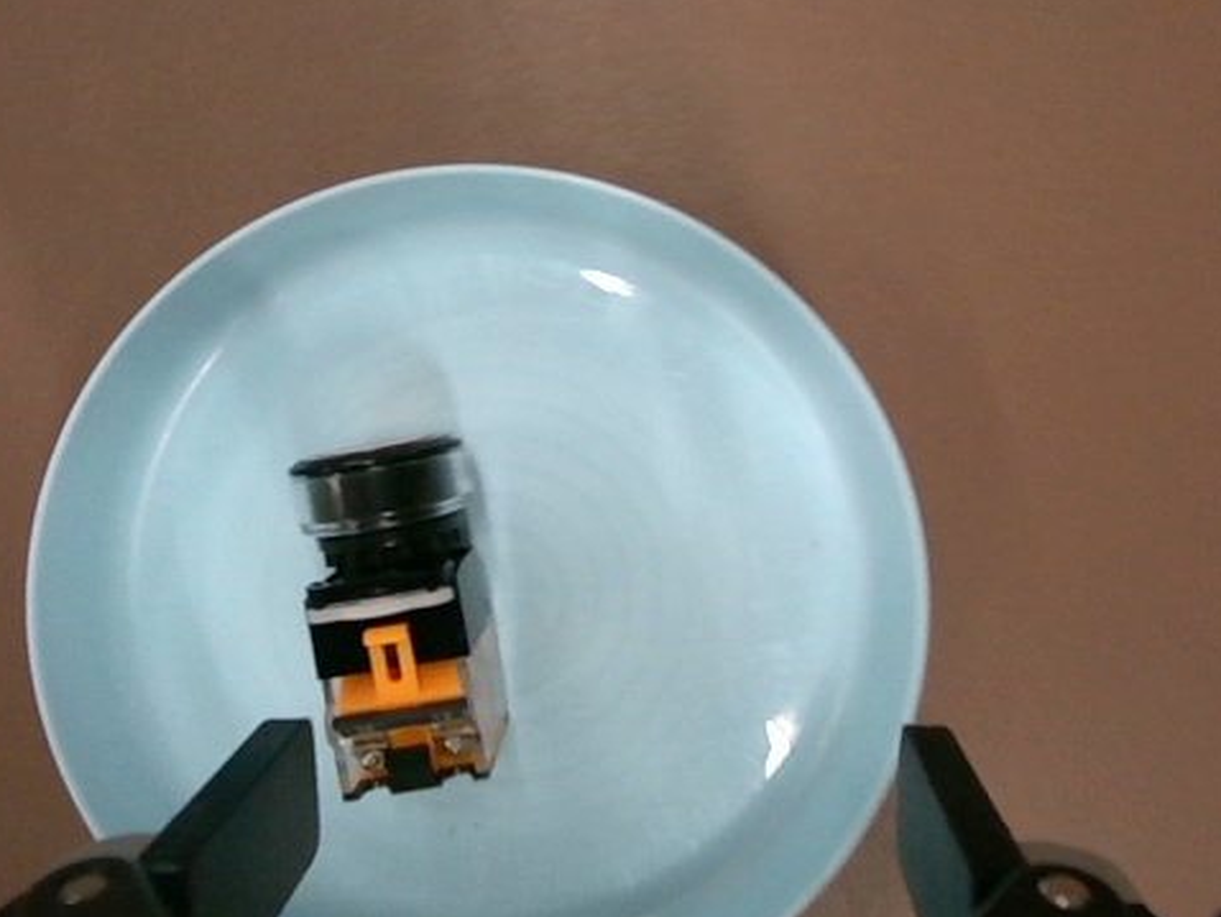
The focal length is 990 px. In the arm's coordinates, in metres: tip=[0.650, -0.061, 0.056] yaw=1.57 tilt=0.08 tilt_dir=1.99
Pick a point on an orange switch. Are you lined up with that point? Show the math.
Orange switch: at (394, 637)
Spot straight below the gripper: (606, 664)
Gap right in the picture ≈ -0.039 m
Gap up in the picture ≈ 0.017 m
Picture right, in the arm's axes = (cos(yaw), sin(yaw)) = (cos(1.57), sin(1.57)) = (0.001, 1.000)
Picture up, in the arm's axes = (-sin(yaw), cos(yaw)) = (-1.000, 0.001)
Move = gap right · picture right + gap up · picture up = -0.039 · (0.001, 1.000) + 0.017 · (-1.000, 0.001) = (-0.017, -0.039) m
Goal = tip + move = (0.650, -0.061) + (-0.017, -0.039) = (0.633, -0.100) m
Length of the move = √((-0.017)² + (-0.039)²) = 0.043 m
Lined up (within 0.02 m)? 0.043 ≥ 0.02, so no
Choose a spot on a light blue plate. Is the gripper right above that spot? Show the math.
Light blue plate: at (688, 445)
Spot straight below the gripper: (606, 664)
Gap right in the picture ≈ 0.020 m
Gap up in the picture ≈ 0.049 m
Picture right, in the arm's axes = (cos(yaw), sin(yaw)) = (cos(1.57), sin(1.57)) = (0.001, 1.000)
Picture up, in the arm's axes = (-sin(yaw), cos(yaw)) = (-1.000, 0.001)
Move = gap right · picture right + gap up · picture up = 0.020 · (0.001, 1.000) + 0.049 · (-1.000, 0.001) = (-0.049, 0.020) m
Goal = tip + move = (0.650, -0.061) + (-0.049, 0.020) = (0.601, -0.041) m
Length of the move = √((-0.049)² + 0.020²) = 0.053 m
Lined up (within 0.02 m)? 0.053 ≥ 0.02, so no
